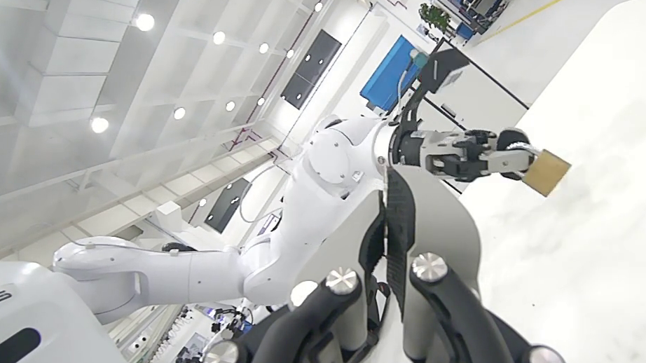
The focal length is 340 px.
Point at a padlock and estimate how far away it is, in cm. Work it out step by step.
Location: (547, 172)
Opposite edges: (535, 190), (556, 156)
Apparent size = sqrt((556 - 535)^2 + (190 - 156)^2) = 40 px
Physical size ≈ 3.9 cm
Depth = focal length * physical size / apparent size = 340 * 3.9 / 40 = 33.1 cm
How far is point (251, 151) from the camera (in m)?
6.327
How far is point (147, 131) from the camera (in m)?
4.571
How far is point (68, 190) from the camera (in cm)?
392.8
